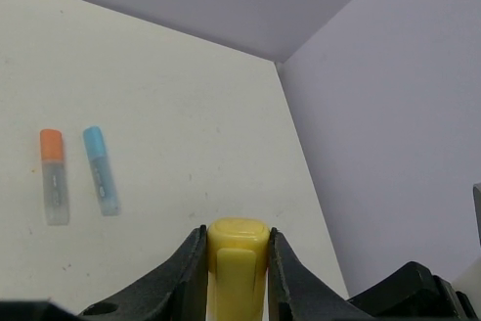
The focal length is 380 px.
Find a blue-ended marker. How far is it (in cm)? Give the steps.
Location: (94, 140)
Endpoints: (90, 127), (111, 214)
Size in the image = sqrt((111 - 90)**2 + (214 - 127)**2) = 89 px
Real size ~ 11.8 cm
Distance from the camera = focal length * real size / size in the image = 380 * 11.8 / 89 = 50.4 cm
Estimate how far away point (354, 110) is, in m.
0.75
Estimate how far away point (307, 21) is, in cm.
78.1
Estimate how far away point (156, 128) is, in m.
0.58
